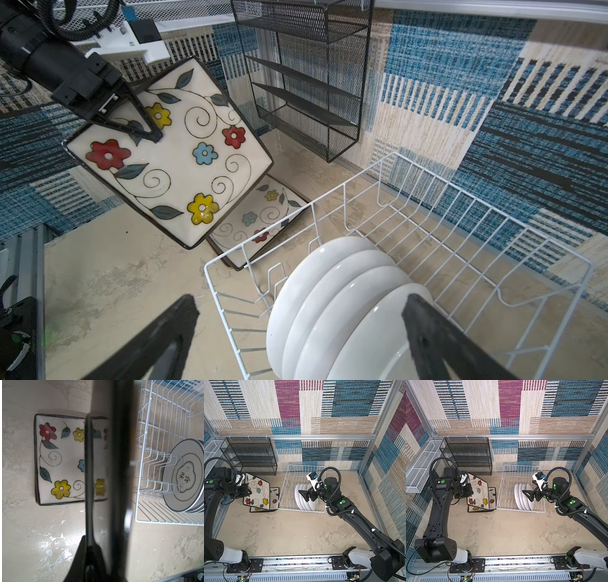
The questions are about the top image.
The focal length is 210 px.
Q: Looking at the image, how far left or right of the fingertips is the square flowered plate seen at 171,151?
A: 19.7 cm to the left
Q: How far forward along the tool axis does the square flowered plate seen at 171,151 sit relative to the gripper's fingertips?
A: 26.0 cm
